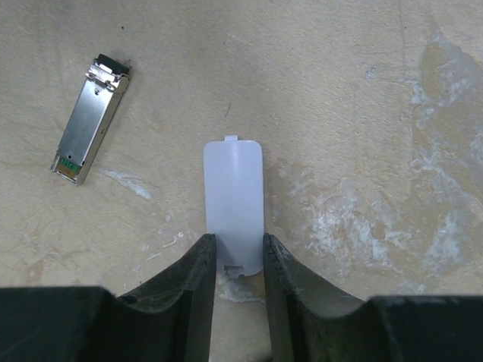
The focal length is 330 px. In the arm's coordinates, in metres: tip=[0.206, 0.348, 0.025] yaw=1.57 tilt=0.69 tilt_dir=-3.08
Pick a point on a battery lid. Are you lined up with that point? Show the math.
Battery lid: at (232, 156)
Spot straight below the gripper: (240, 241)
Offset right in the picture ≈ -0.003 m
Offset up in the picture ≈ 0.038 m
Picture right, in the arm's axes = (cos(yaw), sin(yaw)) = (cos(1.57), sin(1.57)) = (0.001, 1.000)
Picture up, in the arm's axes = (-sin(yaw), cos(yaw)) = (-1.000, 0.001)
Move = offset right × picture right + offset up × picture up = -0.003 × (0.001, 1.000) + 0.038 × (-1.000, 0.001) = (-0.038, -0.003) m
Goal = tip + move = (0.206, 0.348) + (-0.038, -0.003) = (0.168, 0.345) m
Length of the move = √((-0.038)² + (-0.003)²) = 0.038 m
Lined up (within 0.02 m)? 0.038 ≥ 0.02, so no
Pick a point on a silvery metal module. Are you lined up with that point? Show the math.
Silvery metal module: at (107, 73)
Spot straight below the gripper: (240, 241)
Offset right in the picture ≈ -0.055 m
Offset up in the picture ≈ 0.073 m
Picture right, in the arm's axes = (cos(yaw), sin(yaw)) = (cos(1.57), sin(1.57)) = (0.001, 1.000)
Picture up, in the arm's axes = (-sin(yaw), cos(yaw)) = (-1.000, 0.001)
Move = offset right × picture right + offset up × picture up = -0.055 × (0.001, 1.000) + 0.073 × (-1.000, 0.001) = (-0.073, -0.055) m
Goal = tip + move = (0.206, 0.348) + (-0.073, -0.055) = (0.133, 0.293) m
Length of the move = √((-0.073)² + (-0.055)²) = 0.091 m
Lined up (within 0.02 m)? 0.091 ≥ 0.02, so no
